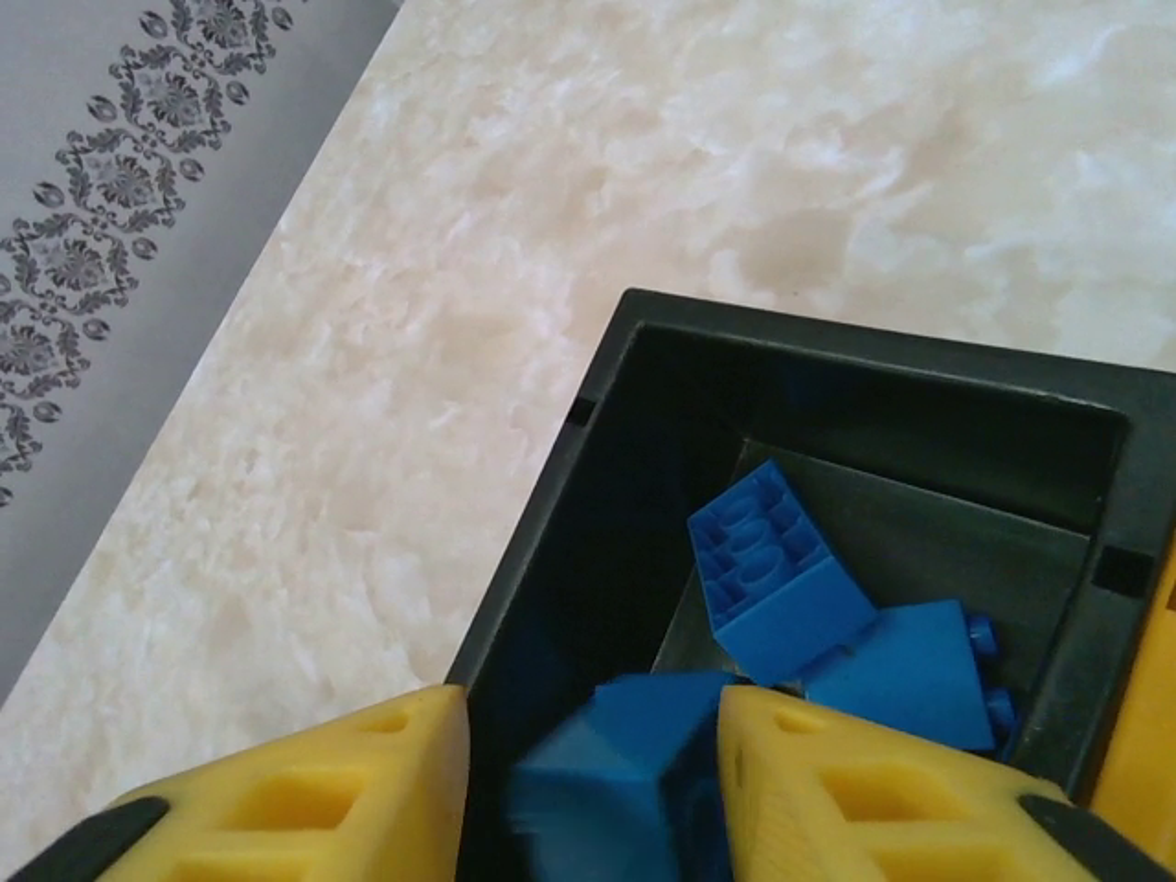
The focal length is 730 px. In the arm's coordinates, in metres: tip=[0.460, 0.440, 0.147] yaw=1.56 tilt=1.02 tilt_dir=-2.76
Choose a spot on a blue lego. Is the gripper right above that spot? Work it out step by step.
Blue lego: at (785, 601)
Where the gripper would land: (843, 759)
Error right in the picture ≈ 0.007 m (as if seen from straight overhead; perspective puts the point's pixel left of the landing spot)
Error up in the picture ≈ 0.029 m
Picture right, in the arm's axes = (cos(yaw), sin(yaw)) = (cos(1.56), sin(1.56)) = (0.011, 1.000)
Picture up, in the arm's axes = (-sin(yaw), cos(yaw)) = (-1.000, 0.011)
Move = error right × picture right + error up × picture up = 0.007 × (0.011, 1.000) + 0.029 × (-1.000, 0.011) = (-0.029, 0.007) m
Goal = tip + move = (0.460, 0.440) + (-0.029, 0.007) = (0.431, 0.447) m
Distance to move = √((-0.029)² + 0.007²) = 0.030 m
Lined up (within 0.02 m)? 0.030 ≥ 0.02, so no
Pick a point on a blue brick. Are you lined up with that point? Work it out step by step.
Blue brick: at (908, 675)
Where the gripper would land: (843, 759)
Error right in the picture ≈ 0.025 m
Error up in the picture ≈ 0.015 m
Picture right, in the arm's axes = (cos(yaw), sin(yaw)) = (cos(1.56), sin(1.56)) = (0.011, 1.000)
Picture up, in the arm's axes = (-sin(yaw), cos(yaw)) = (-1.000, 0.011)
Move = error right × picture right + error up × picture up = 0.025 × (0.011, 1.000) + 0.015 × (-1.000, 0.011) = (-0.015, 0.025) m
Goal = tip + move = (0.460, 0.440) + (-0.015, 0.025) = (0.445, 0.465) m
Distance to move = √((-0.015)² + 0.025²) = 0.029 m
Lined up (within 0.02 m)? 0.029 ≥ 0.02, so no
